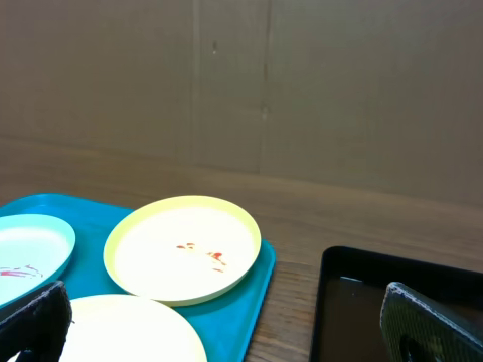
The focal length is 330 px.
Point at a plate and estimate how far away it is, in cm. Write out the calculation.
Location: (183, 245)
Edge pixels: (105, 250), (259, 250)
Apparent size = 259 - 105 = 154 px
Physical size ≈ 18.0 cm
Depth = focal length · physical size / apparent size = 330 · 18.0 / 154 = 38.6 cm
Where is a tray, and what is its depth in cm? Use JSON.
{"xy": [221, 318], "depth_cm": 31.8}
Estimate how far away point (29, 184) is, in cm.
60.0
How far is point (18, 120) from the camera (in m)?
0.85
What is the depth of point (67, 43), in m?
0.71
